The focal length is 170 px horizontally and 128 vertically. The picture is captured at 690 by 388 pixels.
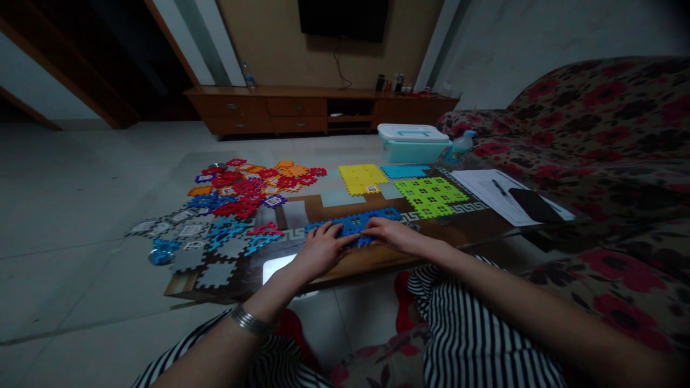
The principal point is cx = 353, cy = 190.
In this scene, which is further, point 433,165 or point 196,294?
point 433,165

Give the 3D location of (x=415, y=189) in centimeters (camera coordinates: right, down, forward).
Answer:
(19.8, -0.6, 54.6)

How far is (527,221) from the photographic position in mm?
475

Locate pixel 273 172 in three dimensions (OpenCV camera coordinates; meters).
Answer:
(-0.260, -0.079, 0.555)

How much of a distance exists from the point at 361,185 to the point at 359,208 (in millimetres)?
350

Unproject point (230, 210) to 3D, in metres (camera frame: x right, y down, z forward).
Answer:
(-0.287, 0.061, 0.395)

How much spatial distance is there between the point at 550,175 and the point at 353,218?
1.048 m

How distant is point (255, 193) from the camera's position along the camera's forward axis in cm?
46.3

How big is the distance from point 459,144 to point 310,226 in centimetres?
62.3

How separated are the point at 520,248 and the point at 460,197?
0.756 meters

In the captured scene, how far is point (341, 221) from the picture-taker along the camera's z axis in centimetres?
41.2

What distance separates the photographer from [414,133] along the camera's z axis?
664 mm

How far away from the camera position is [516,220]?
1.549 ft

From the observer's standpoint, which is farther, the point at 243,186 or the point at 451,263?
the point at 243,186

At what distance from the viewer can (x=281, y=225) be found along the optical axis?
753 millimetres

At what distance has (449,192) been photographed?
0.546 meters

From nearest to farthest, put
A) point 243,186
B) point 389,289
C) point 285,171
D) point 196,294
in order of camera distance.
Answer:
1. point 196,294
2. point 243,186
3. point 285,171
4. point 389,289

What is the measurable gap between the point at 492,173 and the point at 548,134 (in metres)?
1.077

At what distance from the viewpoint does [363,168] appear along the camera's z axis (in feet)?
2.044

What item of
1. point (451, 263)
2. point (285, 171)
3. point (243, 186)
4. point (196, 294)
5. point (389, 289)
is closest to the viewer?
point (451, 263)

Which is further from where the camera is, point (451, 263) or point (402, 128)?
point (402, 128)

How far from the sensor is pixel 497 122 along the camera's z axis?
113.0 cm

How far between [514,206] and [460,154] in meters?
0.285
